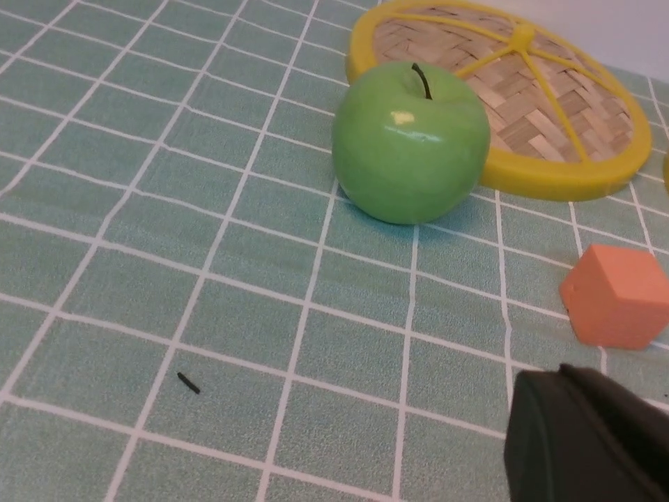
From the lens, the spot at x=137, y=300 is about 26 centimeters away.
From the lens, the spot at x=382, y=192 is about 31 centimeters away.
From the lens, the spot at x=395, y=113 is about 30 centimeters away.
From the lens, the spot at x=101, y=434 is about 21 centimeters away.
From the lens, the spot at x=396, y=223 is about 33 centimeters away.
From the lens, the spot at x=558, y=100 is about 43 centimeters away.
